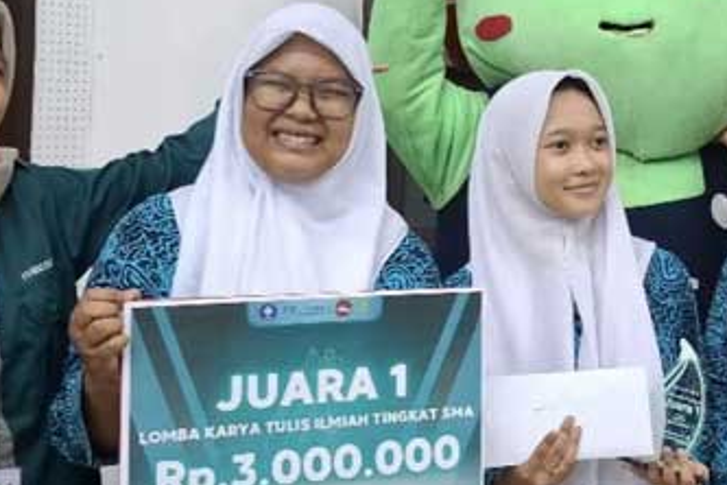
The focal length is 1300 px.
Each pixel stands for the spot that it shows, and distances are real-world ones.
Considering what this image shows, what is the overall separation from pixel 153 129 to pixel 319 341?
5.43 ft

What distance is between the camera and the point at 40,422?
81.6 inches

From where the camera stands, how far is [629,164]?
2.48m

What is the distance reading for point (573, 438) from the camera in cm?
178

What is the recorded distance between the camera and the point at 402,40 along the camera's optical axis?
2.59m

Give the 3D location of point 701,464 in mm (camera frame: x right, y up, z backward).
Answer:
(504, -331, -1905)

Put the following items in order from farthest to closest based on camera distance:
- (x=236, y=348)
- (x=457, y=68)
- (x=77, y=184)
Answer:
(x=457, y=68), (x=77, y=184), (x=236, y=348)

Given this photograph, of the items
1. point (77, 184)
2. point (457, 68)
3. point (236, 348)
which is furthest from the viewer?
point (457, 68)

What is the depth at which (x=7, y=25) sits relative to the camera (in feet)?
7.17

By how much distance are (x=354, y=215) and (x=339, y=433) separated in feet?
1.21

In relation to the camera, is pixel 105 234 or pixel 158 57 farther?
pixel 158 57

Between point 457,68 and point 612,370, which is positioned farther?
point 457,68

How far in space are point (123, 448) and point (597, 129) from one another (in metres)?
0.83

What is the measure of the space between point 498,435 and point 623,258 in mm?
331

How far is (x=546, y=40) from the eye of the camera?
241 cm

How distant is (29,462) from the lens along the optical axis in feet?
6.73

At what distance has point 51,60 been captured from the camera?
10.4 feet

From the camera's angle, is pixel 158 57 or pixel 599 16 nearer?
pixel 599 16

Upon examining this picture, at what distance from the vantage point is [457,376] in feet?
5.87

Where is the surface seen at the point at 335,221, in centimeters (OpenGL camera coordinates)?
(-4, 3, -198)

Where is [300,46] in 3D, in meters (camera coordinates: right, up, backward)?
(-0.09, 0.29, -1.95)

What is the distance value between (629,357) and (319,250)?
48 cm

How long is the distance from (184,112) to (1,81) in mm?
1168
